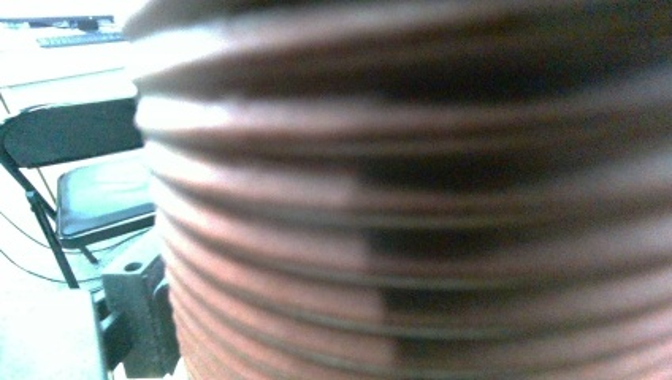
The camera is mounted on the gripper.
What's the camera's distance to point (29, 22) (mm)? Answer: Estimated at 1254 mm.
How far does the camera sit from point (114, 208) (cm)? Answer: 98.5 cm, roughly.
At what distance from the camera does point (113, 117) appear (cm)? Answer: Roughly 80.9 cm from the viewpoint.
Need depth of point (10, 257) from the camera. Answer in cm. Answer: Around 124.2 cm.
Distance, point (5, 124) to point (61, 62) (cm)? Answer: ~64.3 cm
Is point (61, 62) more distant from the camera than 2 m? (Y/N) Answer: N
